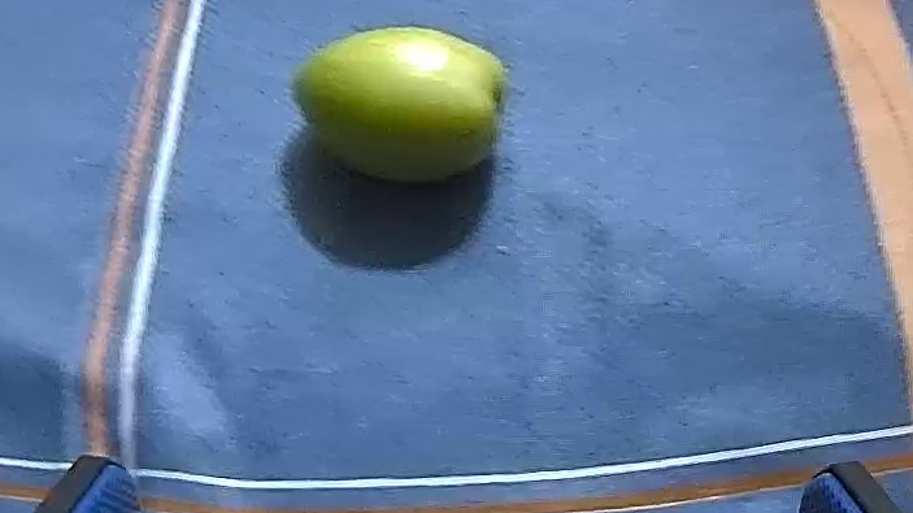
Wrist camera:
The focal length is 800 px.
> Teleop here, how wide is the green fruit located at (400, 103) so I can set the jaws? I need it in mm. Digits only.
48
